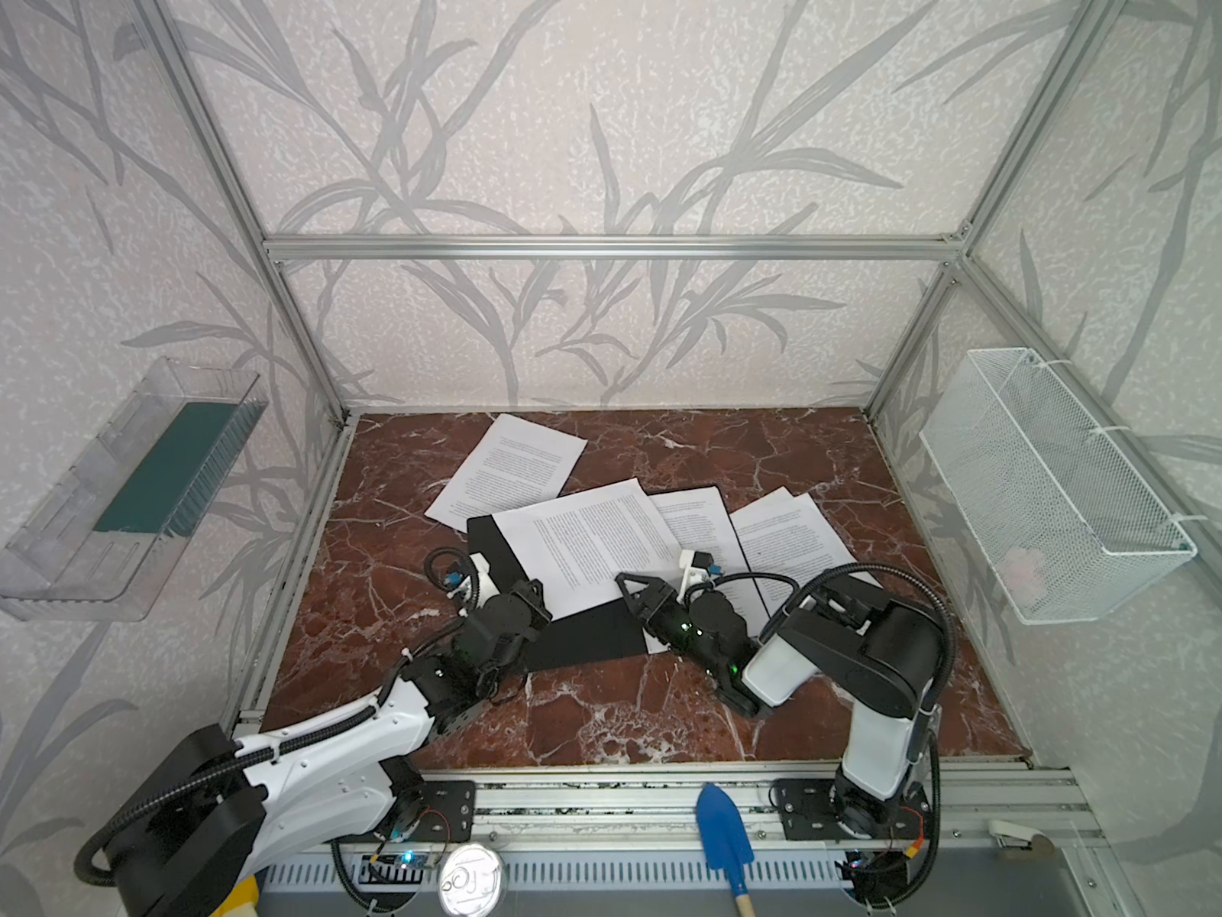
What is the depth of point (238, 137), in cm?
83.5
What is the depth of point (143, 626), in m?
0.734
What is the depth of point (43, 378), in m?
0.594
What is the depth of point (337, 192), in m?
0.909
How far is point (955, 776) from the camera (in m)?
0.816
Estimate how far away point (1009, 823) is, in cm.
72.6
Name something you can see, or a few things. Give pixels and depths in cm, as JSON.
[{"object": "small white beige clip", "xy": [1003, 834], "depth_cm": 72.2}]
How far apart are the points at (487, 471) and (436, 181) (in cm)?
52.9
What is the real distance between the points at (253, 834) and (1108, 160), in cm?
119.5
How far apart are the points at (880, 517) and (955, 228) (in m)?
0.523
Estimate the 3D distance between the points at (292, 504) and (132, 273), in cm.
50.6
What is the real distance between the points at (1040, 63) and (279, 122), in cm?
108.1
